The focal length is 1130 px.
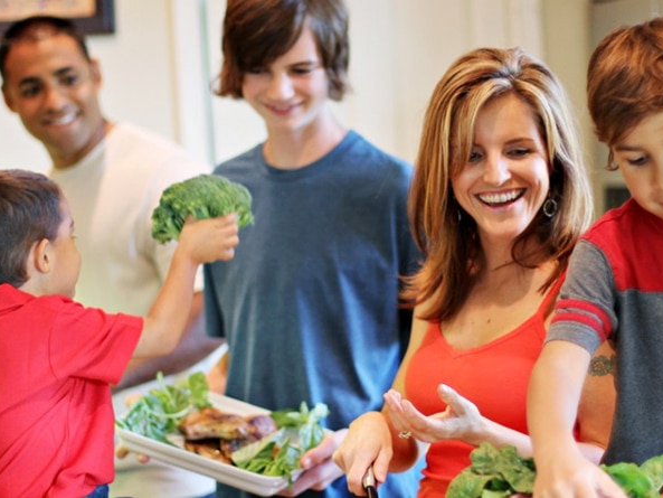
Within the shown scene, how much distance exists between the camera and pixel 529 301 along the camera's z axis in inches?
61.0

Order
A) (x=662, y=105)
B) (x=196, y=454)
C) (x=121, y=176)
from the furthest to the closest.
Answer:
(x=121, y=176) → (x=196, y=454) → (x=662, y=105)

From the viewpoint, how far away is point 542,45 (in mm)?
2928

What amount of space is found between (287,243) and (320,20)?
1.28 feet

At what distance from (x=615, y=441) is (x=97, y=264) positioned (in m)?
1.25

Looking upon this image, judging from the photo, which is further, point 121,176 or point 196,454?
point 121,176

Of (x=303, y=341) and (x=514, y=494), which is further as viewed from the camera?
(x=303, y=341)

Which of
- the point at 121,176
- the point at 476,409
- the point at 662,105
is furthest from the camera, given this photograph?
the point at 121,176

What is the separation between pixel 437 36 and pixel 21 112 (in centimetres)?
115

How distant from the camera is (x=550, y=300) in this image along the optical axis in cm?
151

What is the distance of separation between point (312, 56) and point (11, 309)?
0.69 m

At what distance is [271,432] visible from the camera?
6.20 ft

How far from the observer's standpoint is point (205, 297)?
2.13 meters

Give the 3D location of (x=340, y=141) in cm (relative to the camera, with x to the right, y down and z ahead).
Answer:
(2, -19, 199)

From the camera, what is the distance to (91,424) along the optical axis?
160cm

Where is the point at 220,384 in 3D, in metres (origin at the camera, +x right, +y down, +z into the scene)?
(-0.22, 0.26, 2.20)

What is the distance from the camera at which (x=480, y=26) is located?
2975 mm

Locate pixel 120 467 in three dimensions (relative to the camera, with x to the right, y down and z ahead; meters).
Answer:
(-0.41, 0.42, 2.18)

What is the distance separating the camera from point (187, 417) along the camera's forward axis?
199 cm

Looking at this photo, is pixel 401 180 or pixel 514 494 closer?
pixel 514 494

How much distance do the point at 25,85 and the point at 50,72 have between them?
6 centimetres

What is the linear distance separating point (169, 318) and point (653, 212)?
782mm

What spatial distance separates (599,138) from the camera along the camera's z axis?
125 cm
